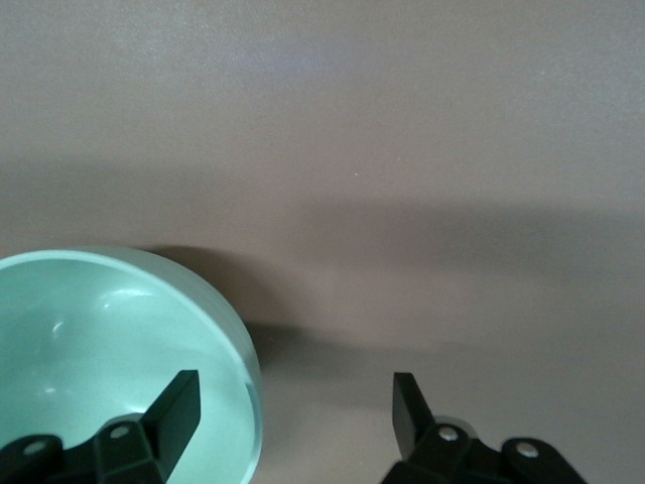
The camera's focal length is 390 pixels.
Between the spot at 252,332 and the spot at 517,441, which is nearer the lens?
spot at 517,441
Depth check: which is nearer the camera, the spot at 123,390 or the spot at 144,19?
spot at 144,19
Which is farther out, the spot at 565,70 or the spot at 111,368?
spot at 111,368
i need the depth for the spot at 453,118
Measure in mm. Just the number.
165
Now find how far the spot at 453,118 is from the spot at 111,368. Measure in mm. Just the number.
206
